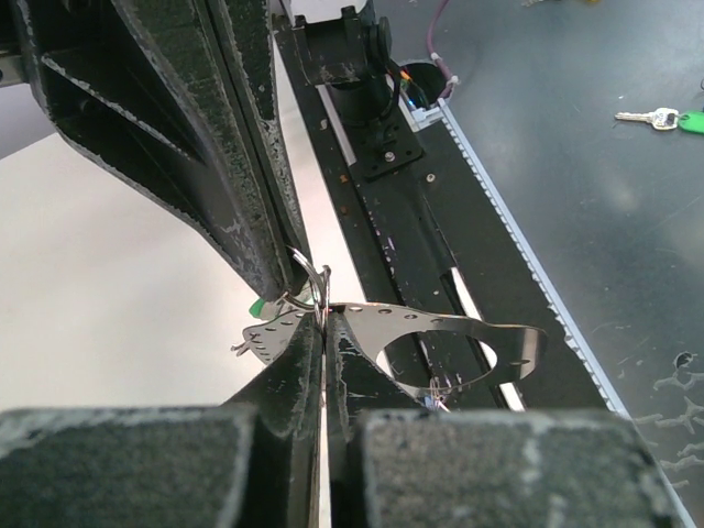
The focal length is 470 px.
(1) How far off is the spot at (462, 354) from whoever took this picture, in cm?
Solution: 43 cm
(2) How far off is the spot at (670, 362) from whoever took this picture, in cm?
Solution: 38 cm
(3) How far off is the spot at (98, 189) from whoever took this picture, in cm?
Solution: 65 cm
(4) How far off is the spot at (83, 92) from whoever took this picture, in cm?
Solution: 12 cm
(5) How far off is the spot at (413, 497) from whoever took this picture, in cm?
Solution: 3 cm
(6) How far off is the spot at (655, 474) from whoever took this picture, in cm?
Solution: 3 cm
